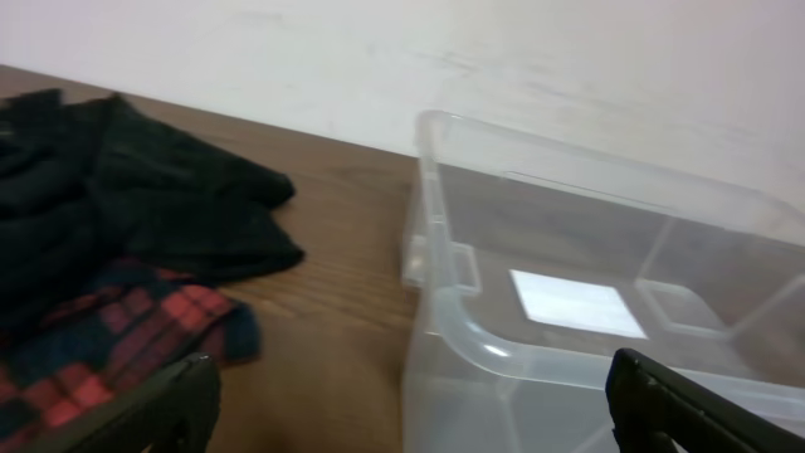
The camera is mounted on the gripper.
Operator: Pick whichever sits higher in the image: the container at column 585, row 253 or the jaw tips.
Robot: the container at column 585, row 253
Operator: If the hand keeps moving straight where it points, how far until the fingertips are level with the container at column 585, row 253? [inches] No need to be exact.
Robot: 12in
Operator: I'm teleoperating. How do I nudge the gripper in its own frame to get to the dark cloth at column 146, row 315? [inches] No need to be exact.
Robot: left 6in; down 3in; forward 5in
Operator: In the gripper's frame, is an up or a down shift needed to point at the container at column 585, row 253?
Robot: down
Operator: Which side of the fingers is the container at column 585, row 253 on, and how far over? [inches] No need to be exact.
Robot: right 8in
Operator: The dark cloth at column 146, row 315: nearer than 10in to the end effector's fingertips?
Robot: yep
